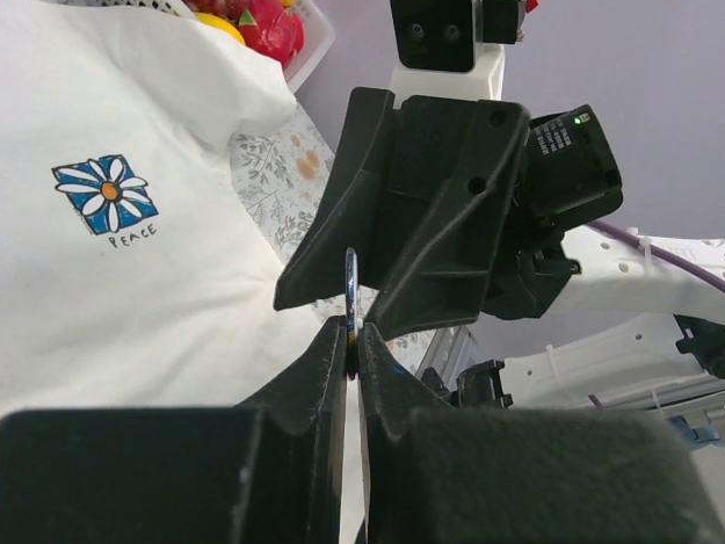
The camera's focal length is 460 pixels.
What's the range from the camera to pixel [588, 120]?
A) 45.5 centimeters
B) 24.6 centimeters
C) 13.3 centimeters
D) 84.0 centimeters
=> B) 24.6 centimeters
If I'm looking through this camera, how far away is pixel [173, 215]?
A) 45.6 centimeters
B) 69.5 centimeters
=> A) 45.6 centimeters
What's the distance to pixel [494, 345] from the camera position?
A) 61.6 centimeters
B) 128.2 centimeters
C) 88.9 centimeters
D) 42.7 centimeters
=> C) 88.9 centimeters
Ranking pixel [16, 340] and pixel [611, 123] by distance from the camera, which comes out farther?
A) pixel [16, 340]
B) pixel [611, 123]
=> B) pixel [611, 123]
